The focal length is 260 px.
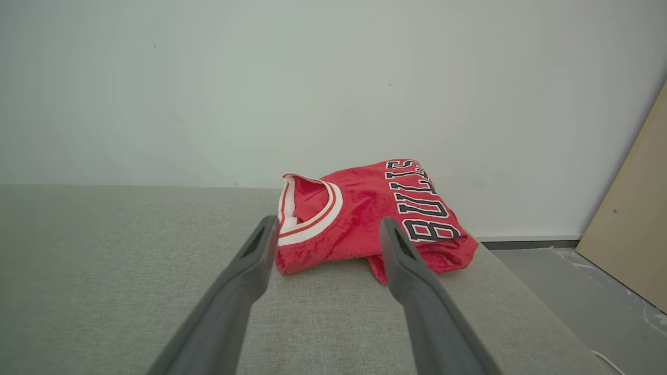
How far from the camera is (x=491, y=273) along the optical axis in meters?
0.315

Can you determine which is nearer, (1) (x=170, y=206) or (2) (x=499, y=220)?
(1) (x=170, y=206)

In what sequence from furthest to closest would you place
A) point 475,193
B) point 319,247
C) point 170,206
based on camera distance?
point 475,193 > point 170,206 > point 319,247

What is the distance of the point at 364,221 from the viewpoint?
11.41 inches

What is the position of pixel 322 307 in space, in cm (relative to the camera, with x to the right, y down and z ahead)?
(-1.1, 11.3, 24.0)

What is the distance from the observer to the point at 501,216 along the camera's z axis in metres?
0.959

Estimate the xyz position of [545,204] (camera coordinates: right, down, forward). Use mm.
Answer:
(811, 63, 952)

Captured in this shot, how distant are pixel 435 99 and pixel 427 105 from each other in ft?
0.090

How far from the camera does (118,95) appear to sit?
23.04 inches

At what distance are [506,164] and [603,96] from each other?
1.208 ft

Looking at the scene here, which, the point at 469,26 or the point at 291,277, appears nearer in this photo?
the point at 291,277

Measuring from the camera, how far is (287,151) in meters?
0.703

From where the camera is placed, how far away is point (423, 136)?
745 mm

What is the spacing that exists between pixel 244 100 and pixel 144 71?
23.2cm

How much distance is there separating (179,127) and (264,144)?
213 millimetres

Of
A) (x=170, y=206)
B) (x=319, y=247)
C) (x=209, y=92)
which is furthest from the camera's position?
(x=209, y=92)

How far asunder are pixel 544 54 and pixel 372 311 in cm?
86.9

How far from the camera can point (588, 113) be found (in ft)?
2.591

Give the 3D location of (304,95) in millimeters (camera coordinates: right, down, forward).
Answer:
(-74, -235, 649)

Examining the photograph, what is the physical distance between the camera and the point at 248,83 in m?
0.617

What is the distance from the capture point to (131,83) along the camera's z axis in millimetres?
580

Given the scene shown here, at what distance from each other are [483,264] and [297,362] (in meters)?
0.262

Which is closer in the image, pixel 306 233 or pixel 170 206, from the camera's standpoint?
pixel 306 233
